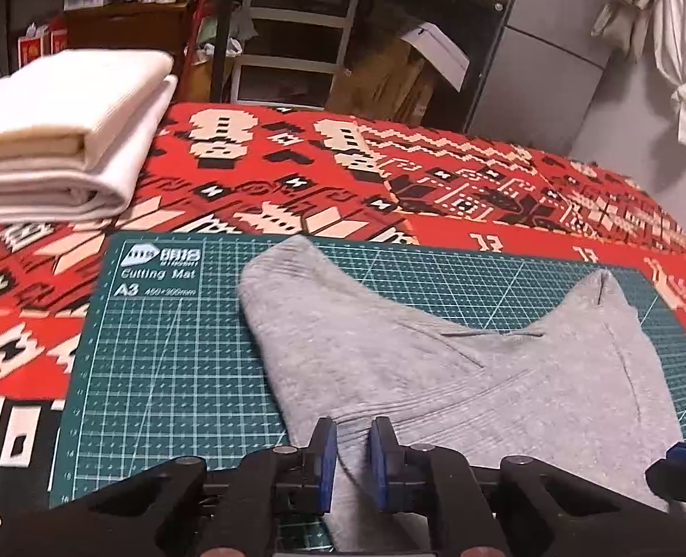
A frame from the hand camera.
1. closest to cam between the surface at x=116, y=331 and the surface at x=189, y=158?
surface at x=116, y=331
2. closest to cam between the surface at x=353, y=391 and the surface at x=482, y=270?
surface at x=353, y=391
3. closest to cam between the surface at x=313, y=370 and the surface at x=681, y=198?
surface at x=313, y=370
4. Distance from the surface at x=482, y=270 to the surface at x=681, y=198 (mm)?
1453
